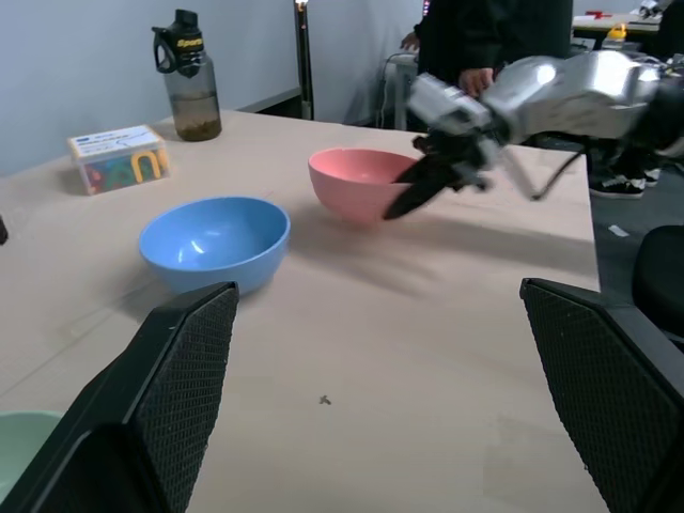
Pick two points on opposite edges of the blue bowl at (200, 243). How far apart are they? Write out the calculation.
Actual size: about 12.4 cm
Edges: (139, 243), (285, 245)
Size in the image = sqrt((285 - 139)^2 + (245 - 243)^2) = 146 px
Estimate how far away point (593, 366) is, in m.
0.075
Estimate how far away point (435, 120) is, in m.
0.362
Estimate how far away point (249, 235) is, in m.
0.418
